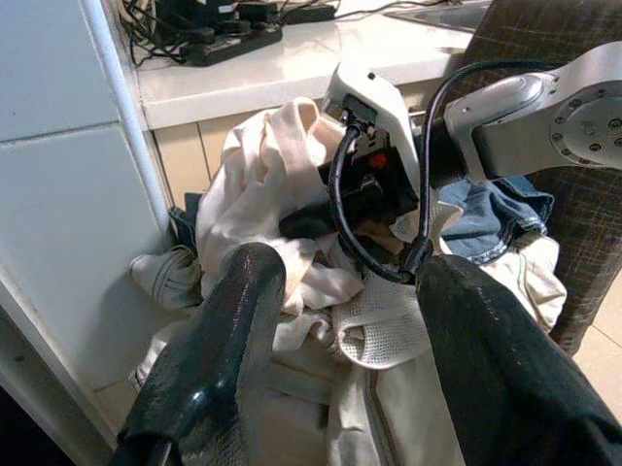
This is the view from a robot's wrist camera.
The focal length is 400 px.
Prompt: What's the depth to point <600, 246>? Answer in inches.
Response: 19 inches

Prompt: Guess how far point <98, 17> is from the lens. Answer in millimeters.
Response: 248 millimeters

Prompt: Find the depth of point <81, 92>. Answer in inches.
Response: 10 inches

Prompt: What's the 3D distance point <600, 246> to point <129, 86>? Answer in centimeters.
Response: 55 centimeters

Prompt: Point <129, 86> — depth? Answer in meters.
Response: 0.28 meters

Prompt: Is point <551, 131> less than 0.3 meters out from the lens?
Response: yes

